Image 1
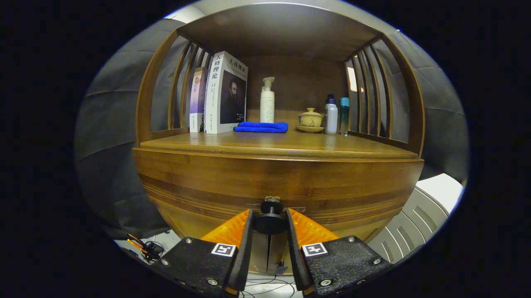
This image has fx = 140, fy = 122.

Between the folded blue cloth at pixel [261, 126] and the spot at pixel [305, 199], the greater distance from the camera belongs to the folded blue cloth at pixel [261, 126].
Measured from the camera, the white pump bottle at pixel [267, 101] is 37.8 cm away.
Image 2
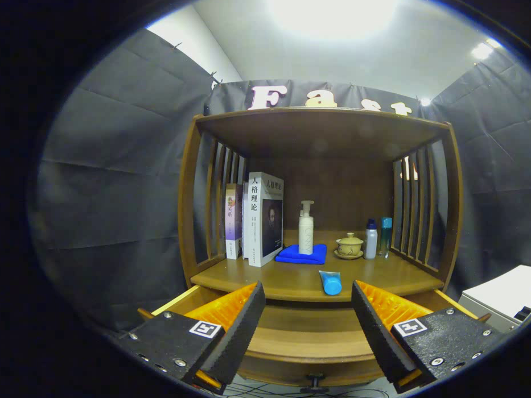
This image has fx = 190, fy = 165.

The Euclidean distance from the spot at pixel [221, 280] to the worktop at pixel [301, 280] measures 17.3 cm.
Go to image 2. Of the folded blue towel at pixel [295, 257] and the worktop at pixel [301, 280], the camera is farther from the folded blue towel.
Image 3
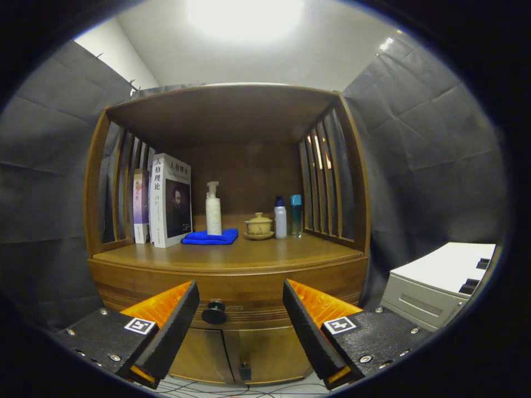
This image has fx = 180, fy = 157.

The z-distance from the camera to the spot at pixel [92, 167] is 23.5 cm.
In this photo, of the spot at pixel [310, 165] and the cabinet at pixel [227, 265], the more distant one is the spot at pixel [310, 165].
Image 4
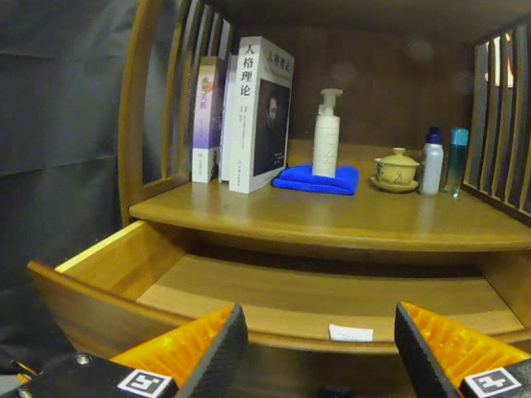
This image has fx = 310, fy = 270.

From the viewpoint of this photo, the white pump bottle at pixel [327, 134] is 53.7 cm away.
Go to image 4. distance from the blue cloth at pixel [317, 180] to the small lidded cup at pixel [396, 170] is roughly 14.2 cm
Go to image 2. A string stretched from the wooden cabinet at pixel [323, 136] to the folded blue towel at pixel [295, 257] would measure 37.4 cm.
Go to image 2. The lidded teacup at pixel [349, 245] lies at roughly 47.0 cm from the camera.
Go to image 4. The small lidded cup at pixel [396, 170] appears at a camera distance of 50.6 cm.
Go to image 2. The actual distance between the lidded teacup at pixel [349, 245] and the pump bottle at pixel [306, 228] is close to 13.7 cm.
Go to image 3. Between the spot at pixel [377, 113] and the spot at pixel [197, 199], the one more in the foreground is the spot at pixel [197, 199].
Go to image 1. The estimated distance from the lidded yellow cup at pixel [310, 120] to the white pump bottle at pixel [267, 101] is 14.3 cm.
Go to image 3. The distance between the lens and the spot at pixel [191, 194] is 60.6 cm.
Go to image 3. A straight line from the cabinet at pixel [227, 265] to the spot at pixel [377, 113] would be 136.4 cm long.
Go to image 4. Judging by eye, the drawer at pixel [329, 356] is 16.0 cm from the camera.
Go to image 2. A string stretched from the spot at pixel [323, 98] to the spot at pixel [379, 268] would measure 123.1 cm.
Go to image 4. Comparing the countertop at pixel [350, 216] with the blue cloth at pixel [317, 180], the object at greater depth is the blue cloth.
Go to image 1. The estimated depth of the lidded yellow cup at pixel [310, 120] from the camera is 36.3 cm.
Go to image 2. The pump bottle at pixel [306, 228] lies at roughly 52.6 cm from the camera.
